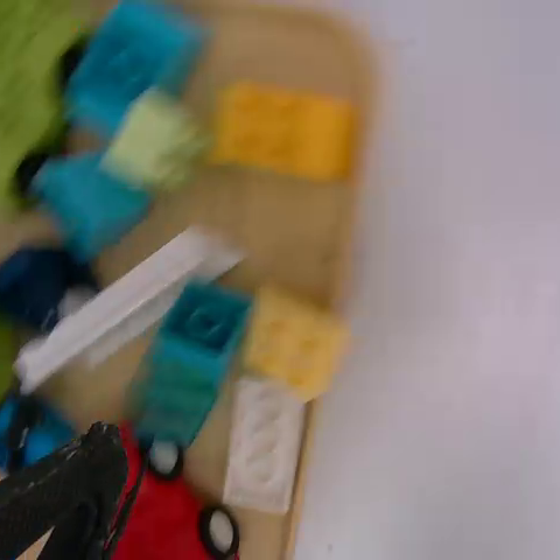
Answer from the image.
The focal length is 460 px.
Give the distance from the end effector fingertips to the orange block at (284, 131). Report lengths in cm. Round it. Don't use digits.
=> Fourteen centimetres.
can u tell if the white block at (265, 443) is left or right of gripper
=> Left.
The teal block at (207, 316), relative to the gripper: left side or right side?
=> Left.
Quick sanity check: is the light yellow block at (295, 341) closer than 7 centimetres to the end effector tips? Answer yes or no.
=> No.
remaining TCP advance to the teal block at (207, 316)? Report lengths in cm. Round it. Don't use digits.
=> Eleven centimetres.
